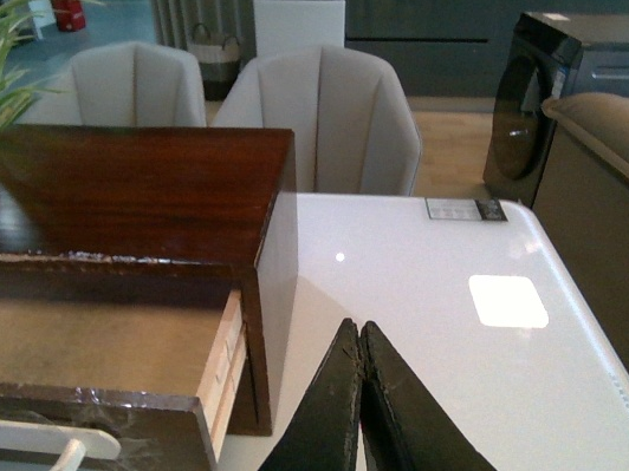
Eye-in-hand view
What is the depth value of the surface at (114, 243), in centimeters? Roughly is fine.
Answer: 36 cm
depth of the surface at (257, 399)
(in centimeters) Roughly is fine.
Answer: 42 cm
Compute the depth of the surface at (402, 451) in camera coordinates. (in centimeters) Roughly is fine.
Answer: 7 cm
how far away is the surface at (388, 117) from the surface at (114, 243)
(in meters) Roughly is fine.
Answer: 0.81 m
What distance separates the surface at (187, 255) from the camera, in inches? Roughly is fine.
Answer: 13 in
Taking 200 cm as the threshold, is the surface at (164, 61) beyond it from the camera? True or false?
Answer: false
